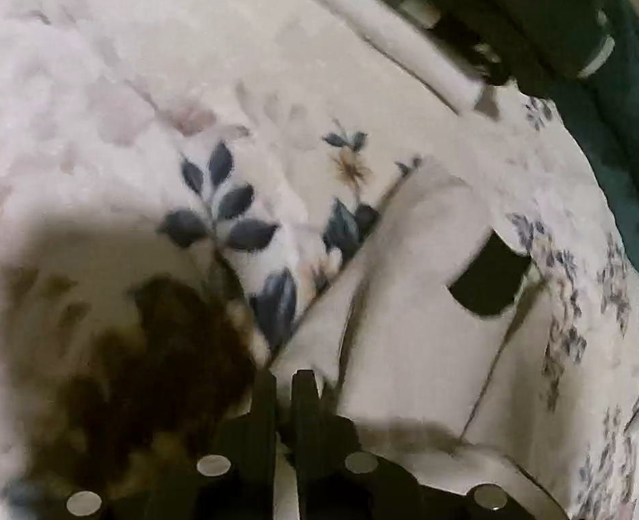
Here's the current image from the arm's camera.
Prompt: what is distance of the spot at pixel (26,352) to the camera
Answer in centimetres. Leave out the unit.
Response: 14

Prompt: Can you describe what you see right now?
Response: I see my black gripper reaching toward a pale, cream-white piece of folded cloth lying on a floral-patterned fabric, with dark items in the upper right corner.

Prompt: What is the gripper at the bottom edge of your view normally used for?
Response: It is used for grasping and holding objects.

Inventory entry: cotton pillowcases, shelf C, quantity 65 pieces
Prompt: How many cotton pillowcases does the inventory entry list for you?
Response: 65 pieces

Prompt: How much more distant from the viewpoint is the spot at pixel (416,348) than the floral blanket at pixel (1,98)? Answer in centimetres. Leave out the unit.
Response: 11

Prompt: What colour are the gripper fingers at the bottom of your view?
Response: Black

